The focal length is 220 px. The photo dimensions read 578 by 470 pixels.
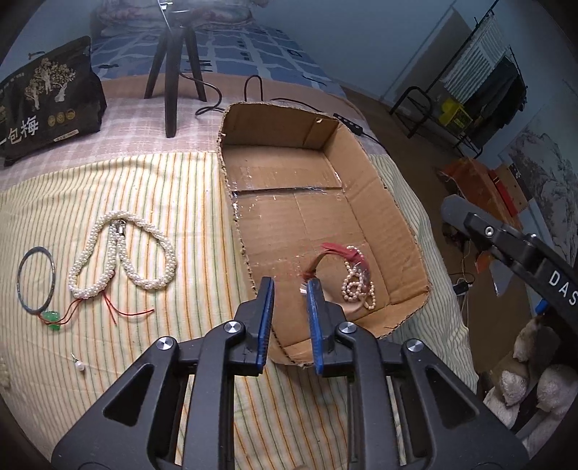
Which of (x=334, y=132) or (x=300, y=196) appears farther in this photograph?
(x=334, y=132)

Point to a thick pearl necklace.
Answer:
(123, 253)

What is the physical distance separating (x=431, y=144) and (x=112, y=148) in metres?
2.300

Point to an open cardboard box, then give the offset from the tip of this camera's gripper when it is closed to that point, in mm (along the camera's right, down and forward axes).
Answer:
(380, 189), offset (108, -81, 115)

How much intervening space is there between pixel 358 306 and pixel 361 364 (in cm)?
16.9

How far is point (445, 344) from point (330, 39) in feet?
5.889

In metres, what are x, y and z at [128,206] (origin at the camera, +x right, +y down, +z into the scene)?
(-0.163, -0.022, 0.183)

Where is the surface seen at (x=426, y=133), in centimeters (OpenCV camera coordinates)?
(135.7, -93.1, 176.3)

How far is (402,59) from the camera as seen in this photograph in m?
1.322

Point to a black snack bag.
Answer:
(47, 105)

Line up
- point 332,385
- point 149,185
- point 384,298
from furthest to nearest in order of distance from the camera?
point 384,298 > point 149,185 > point 332,385

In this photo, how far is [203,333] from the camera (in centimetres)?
15.9

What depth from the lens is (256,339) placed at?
0.242ft

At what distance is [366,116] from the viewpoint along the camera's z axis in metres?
1.373

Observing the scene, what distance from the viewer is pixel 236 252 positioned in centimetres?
20.5

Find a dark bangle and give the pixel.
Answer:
(36, 278)

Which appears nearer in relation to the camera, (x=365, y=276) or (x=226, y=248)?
(x=226, y=248)

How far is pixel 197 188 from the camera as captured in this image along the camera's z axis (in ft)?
0.735

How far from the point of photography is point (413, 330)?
23.3cm

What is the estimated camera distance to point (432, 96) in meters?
1.661

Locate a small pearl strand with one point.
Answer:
(357, 287)

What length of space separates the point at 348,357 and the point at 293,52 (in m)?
0.999

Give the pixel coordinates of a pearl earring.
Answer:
(79,365)
